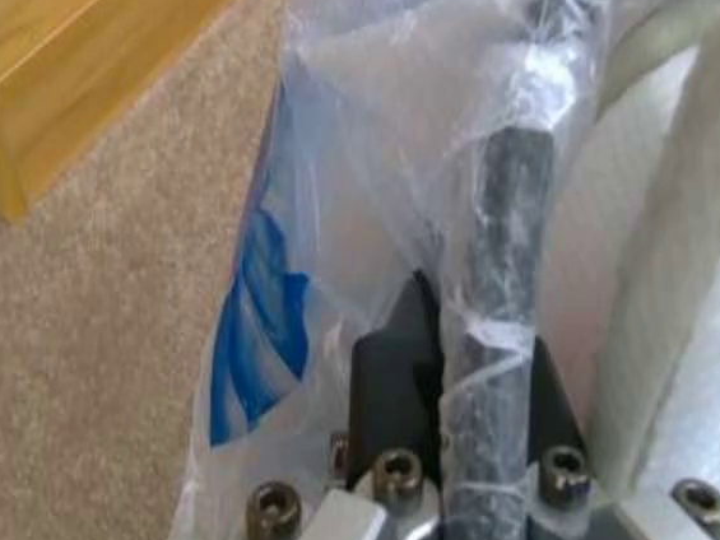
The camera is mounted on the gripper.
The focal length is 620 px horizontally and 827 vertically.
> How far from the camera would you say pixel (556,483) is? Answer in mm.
Around 97 millimeters.
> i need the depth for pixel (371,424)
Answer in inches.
Around 4.4 inches.
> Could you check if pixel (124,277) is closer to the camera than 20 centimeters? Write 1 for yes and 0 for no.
0
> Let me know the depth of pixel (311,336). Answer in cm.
Around 16.0 centimeters.
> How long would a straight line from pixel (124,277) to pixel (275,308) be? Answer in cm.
Around 34.8 centimeters.
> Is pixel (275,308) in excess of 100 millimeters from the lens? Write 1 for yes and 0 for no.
1
